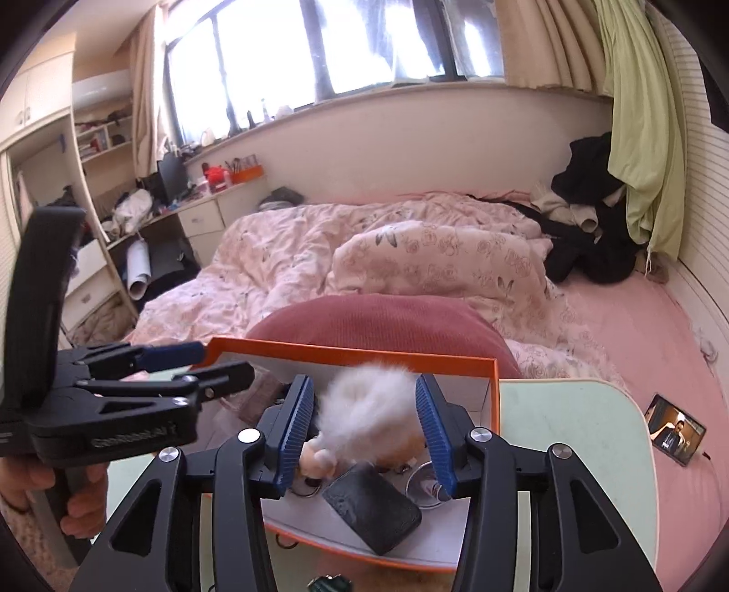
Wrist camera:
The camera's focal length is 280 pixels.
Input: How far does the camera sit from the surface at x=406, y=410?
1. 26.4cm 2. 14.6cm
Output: 2.
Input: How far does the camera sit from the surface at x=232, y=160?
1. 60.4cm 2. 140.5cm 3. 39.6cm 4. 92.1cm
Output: 2.
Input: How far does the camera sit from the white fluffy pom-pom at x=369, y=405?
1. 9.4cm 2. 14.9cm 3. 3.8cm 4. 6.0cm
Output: 2.
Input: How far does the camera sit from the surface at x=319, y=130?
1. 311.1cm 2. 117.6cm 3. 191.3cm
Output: 2.
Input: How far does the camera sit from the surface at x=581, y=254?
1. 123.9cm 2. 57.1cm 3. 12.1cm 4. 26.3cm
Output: 2.
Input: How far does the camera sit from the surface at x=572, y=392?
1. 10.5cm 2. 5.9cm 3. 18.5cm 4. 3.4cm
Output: 3.
